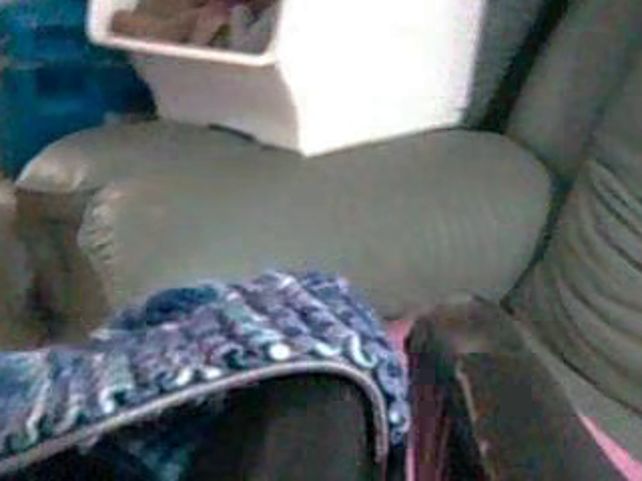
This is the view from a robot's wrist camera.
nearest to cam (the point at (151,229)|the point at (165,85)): The point at (151,229)
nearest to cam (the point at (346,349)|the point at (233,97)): The point at (346,349)
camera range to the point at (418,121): 100.1 cm
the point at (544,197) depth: 96.3 cm
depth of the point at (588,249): 87.2 cm
